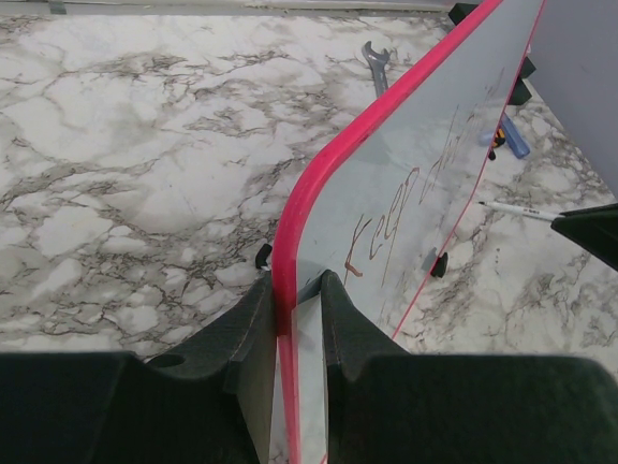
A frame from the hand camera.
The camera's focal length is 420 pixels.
Find the depth of the spot at pixel (233, 15). Use inches. -> The spot at pixel (233, 15) appears at a camera distance of 22.2 inches.
Is the spot at pixel (122, 91) farther from the camera than the spot at pixel (554, 235), or is it the other way around? -> Between the spot at pixel (122, 91) and the spot at pixel (554, 235), the object deeper in the scene is the spot at pixel (554, 235).
camera to the spot at pixel (16, 109) distance pls
Use inches. -> The depth of the spot at pixel (16, 109) is 15.2 inches.
How far does the camera sit from the spot at pixel (430, 309), in inches? -> The camera is separated from the spot at pixel (430, 309) by 18.5 inches.
camera to the spot at pixel (190, 1) distance pls
Use inches. -> The spot at pixel (190, 1) lies at roughly 21.4 inches from the camera.
Could you estimate how far the spot at pixel (1, 180) is from the camera, in inches? -> Looking through the camera, the spot at pixel (1, 180) is about 13.9 inches away.
